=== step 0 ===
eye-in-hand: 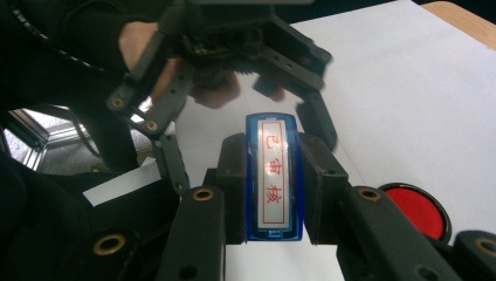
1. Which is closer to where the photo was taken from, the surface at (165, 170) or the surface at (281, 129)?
the surface at (281, 129)
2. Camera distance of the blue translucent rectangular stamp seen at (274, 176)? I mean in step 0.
83 millimetres
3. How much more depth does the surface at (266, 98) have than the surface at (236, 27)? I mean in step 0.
231 millimetres
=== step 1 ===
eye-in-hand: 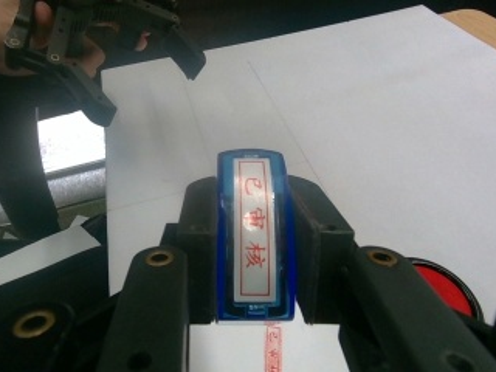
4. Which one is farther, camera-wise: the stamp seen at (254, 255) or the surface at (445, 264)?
the surface at (445, 264)
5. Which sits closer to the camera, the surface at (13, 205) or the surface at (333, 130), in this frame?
the surface at (333, 130)
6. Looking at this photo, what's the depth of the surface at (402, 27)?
496 millimetres
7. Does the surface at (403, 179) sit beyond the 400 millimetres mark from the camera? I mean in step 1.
no
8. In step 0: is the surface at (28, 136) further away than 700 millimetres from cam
yes
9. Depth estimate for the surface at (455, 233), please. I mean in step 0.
233 millimetres
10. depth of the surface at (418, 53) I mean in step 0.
404 millimetres
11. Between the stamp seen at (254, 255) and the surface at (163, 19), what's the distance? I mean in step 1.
238 millimetres
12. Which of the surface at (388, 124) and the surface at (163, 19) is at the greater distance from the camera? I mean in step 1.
the surface at (388, 124)
